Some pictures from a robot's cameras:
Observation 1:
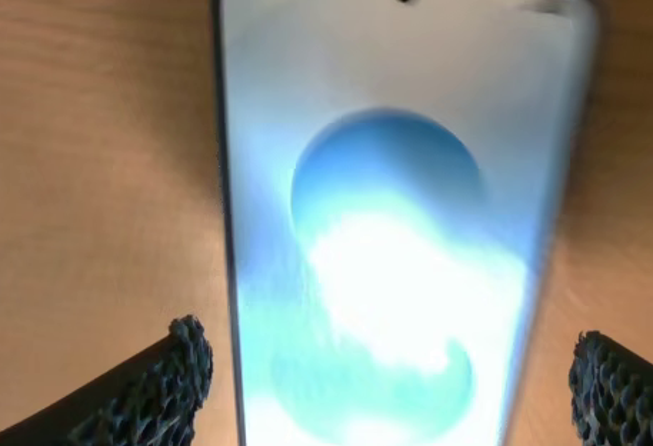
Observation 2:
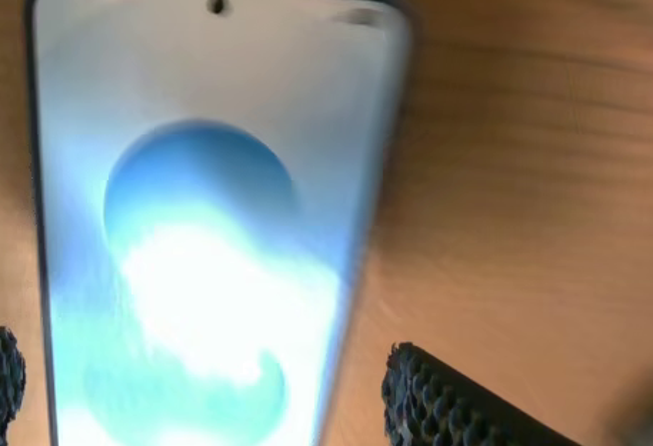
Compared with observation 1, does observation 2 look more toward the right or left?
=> right
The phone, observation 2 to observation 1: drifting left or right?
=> right
